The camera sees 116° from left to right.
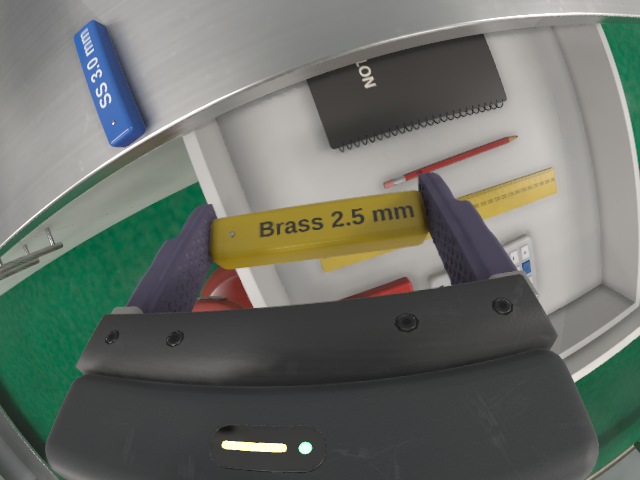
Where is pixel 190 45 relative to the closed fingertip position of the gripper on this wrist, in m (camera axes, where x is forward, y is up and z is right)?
(0.012, 0.107, -0.080)

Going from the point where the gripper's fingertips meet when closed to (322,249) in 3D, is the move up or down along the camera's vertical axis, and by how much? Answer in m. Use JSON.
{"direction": "down", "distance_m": 0.021}

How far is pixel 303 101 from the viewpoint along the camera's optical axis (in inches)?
12.02

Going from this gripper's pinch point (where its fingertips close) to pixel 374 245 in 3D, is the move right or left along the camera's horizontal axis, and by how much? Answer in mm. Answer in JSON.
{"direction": "right", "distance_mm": 26}

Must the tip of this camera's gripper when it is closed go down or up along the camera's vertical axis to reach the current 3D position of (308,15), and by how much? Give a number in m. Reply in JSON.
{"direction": "up", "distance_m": 0.120}

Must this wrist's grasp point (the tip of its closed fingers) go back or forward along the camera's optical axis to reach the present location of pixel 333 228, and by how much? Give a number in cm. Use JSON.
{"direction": "back", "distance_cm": 1.8}

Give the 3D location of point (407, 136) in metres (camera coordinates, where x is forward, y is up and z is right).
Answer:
(0.312, 0.109, 0.092)

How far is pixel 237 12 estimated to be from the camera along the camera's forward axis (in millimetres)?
159

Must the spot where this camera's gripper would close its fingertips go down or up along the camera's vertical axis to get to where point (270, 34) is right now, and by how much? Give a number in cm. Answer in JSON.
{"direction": "up", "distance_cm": 10.8}

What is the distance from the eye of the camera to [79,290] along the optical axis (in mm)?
1199

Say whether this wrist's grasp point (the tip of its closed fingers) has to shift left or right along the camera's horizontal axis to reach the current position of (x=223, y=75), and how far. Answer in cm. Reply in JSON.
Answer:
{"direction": "left", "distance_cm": 5.6}

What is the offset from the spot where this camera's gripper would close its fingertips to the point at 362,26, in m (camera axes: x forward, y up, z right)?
(0.010, 0.113, 0.028)

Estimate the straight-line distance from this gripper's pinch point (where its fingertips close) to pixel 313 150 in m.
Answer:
0.18

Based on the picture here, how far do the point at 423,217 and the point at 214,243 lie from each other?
0.09 m

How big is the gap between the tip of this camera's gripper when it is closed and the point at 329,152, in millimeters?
182

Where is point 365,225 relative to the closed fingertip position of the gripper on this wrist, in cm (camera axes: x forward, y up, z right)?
(-2.0, -1.1, 2.2)

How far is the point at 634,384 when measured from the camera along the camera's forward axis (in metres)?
1.37

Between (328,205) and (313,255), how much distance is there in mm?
23

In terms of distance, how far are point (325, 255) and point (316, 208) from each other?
22 millimetres

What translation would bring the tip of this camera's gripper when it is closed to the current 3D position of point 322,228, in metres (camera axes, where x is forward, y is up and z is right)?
(-0.018, -0.012, 0.004)
